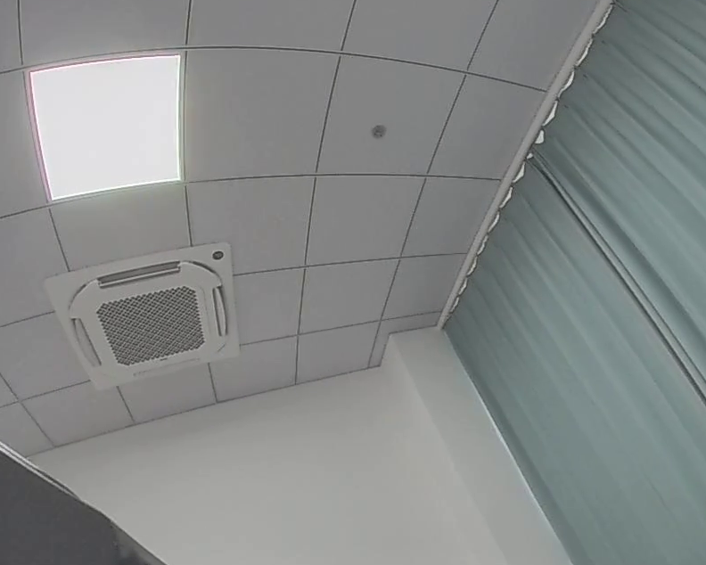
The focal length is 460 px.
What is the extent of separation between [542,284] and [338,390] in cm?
182.0

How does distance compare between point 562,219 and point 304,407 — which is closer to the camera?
point 562,219

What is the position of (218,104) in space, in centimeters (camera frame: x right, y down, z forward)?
(-57.1, -73.0, 200.9)

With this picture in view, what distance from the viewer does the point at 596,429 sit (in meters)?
2.145

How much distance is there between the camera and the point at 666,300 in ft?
5.680

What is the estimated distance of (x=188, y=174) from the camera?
218.3cm

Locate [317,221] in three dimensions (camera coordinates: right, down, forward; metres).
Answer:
(-0.190, -0.323, 2.620)

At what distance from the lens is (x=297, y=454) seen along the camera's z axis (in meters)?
3.216

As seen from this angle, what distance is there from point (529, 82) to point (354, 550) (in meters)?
2.936

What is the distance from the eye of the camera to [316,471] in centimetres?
312.0

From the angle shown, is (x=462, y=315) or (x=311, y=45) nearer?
(x=311, y=45)

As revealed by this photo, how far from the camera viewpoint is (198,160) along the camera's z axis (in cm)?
215.8

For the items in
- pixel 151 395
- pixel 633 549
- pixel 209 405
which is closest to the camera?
pixel 633 549

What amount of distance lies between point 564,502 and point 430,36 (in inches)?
103.66

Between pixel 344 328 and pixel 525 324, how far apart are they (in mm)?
1275

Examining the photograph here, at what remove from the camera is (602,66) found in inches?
81.29

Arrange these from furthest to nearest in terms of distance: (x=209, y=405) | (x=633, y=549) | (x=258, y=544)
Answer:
1. (x=209, y=405)
2. (x=258, y=544)
3. (x=633, y=549)

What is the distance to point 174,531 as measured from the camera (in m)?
2.771

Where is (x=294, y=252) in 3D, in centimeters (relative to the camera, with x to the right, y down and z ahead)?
(-32.2, -16.7, 272.3)

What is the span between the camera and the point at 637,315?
1885mm

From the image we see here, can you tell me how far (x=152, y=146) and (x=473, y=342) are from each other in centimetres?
234.5

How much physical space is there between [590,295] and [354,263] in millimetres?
1413
